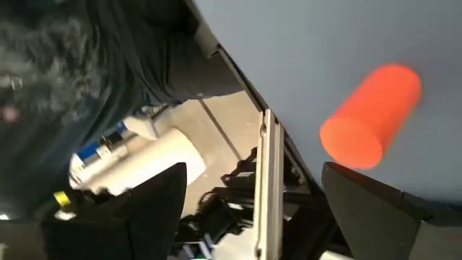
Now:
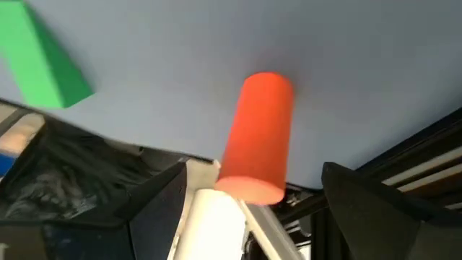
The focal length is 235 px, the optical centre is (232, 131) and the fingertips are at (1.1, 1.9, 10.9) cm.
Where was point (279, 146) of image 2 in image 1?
[394, 124]
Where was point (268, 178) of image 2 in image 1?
[379, 135]
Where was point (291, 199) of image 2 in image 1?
[300, 179]
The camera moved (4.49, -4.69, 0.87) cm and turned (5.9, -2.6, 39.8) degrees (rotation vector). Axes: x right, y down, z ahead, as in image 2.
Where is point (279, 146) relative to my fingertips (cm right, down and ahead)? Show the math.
In image 1: (394, 124)
Lens distortion: small
Without the rotation = (394, 124) rotated by (-5.9, 2.6, -39.8) degrees = (371, 40)
Shift in y = 40 - 146 = -106 px
Pixels from centre = 40 - 131 = -91 px
Depth = (focal length * move down - pixels from centre * move ahead) / shift = (235 * (-4.69) - (-91) * 0.87) / (-106) = (-1102.15 - (-79.17)) / (-106) = -1022.98 / (-106) = 9.7 cm
Right of the camera = (x - centre x) * depth / focal length = (279 - 232) * 9.7 / 235 = 1.9 cm
Down from the camera = (y - centre y) * depth / focal length = (146 - 131) * 9.7 / 235 = 0.6 cm
From the fingertips = (right, down, depth) - fingertips = (1.9, 0.6, 9.7) - (1.1, 1.9, 10.9) = (0.8, -1.3, -1.2) cm
Between the fingers? maybe
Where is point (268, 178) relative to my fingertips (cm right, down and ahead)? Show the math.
In image 1: (379, 135)
Lens distortion: small
Without the rotation = (379, 135) rotated by (-5.9, 2.6, -39.8) degrees = (367, 58)
Shift in y = 58 - 178 = -120 px
Pixels from centre = 58 - 131 = -73 px
Depth = (focal length * move down - pixels from centre * move ahead) / shift = (235 * (-4.69) - (-73) * 0.87) / (-120) = (-1102.15 - (-63.51)) / (-120) = -1038.64 / (-120) = 8.7 cm
Right of the camera = (x - centre x) * depth / focal length = (268 - 232) * 8.7 / 235 = 1.3 cm
Down from the camera = (y - centre y) * depth / focal length = (178 - 131) * 8.7 / 235 = 1.7 cm
From the fingertips = (right, down, depth) - fingertips = (1.3, 1.7, 8.7) - (1.1, 1.9, 10.9) = (0.2, -0.2, -2.2) cm
Between the fingers? yes
